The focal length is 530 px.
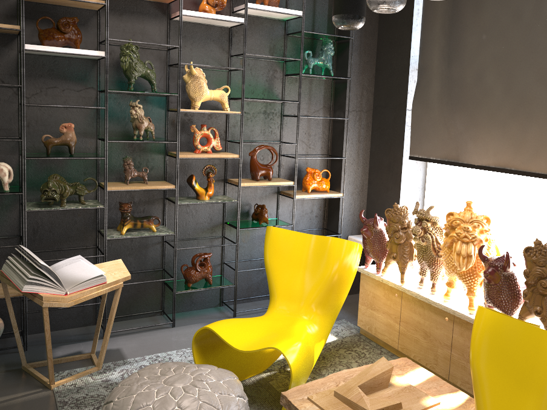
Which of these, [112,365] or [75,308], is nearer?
[112,365]

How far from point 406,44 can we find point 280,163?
4.69ft

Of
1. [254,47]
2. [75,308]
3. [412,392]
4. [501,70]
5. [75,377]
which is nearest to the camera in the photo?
[412,392]

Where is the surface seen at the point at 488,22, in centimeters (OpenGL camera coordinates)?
(147, 125, -356)

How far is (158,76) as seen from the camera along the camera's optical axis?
3948 millimetres

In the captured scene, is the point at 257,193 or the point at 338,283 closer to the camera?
the point at 338,283

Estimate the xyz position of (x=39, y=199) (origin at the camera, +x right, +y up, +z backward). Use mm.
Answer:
(-1608, 40, -3718)

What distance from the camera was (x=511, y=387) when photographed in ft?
6.70

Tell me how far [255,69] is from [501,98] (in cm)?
189

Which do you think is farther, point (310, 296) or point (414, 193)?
point (414, 193)

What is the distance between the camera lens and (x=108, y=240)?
3995 millimetres

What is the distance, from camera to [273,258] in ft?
11.4

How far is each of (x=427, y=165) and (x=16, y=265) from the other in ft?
10.5

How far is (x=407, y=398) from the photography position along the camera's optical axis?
2.56 m

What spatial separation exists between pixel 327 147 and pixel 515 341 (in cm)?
294

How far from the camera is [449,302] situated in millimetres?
3283

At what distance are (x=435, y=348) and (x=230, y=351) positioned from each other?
1269 mm

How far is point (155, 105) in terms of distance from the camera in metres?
3.98

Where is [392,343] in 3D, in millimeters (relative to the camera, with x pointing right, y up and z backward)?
(819, -953, -3713)

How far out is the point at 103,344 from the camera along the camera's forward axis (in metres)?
3.36

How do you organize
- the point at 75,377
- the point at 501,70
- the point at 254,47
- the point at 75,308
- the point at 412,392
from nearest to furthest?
the point at 412,392
the point at 75,377
the point at 501,70
the point at 75,308
the point at 254,47

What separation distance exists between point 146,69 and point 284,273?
1.70 m

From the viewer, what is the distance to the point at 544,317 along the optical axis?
265 cm
